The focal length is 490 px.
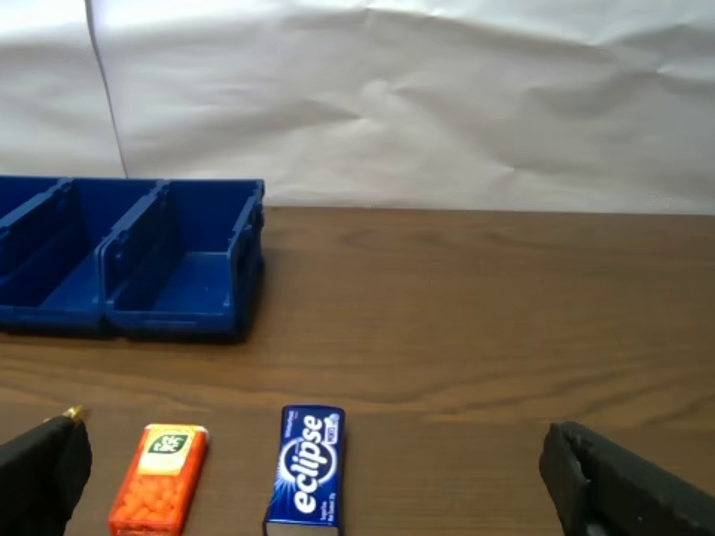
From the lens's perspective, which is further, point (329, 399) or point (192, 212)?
point (192, 212)

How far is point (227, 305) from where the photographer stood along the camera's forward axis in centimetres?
35.4

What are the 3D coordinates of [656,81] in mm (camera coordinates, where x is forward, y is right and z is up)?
(552, 321, 202)

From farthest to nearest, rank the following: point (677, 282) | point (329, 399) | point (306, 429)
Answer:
point (677, 282) > point (329, 399) > point (306, 429)

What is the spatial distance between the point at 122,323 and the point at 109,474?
118 mm

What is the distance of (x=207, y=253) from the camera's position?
497 mm

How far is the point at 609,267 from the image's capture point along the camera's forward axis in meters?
0.52

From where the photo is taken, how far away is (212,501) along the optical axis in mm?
263

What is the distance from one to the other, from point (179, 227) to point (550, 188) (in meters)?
0.44

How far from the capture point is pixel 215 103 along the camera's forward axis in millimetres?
542

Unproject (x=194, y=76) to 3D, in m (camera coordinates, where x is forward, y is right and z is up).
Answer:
(0.526, -0.180, 0.211)

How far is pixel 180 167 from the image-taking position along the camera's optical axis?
1.906 ft

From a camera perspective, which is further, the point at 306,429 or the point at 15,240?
the point at 15,240

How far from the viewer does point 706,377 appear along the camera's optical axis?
0.38 m

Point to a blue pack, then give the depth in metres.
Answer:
(304, 469), 0.248 metres

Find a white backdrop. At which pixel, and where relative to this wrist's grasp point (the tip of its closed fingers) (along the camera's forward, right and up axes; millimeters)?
(444, 90), offset (444, 101, 226)

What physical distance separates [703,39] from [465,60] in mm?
245

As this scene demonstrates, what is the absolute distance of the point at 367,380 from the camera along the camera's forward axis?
35.5 cm

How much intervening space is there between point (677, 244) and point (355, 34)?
0.42 m
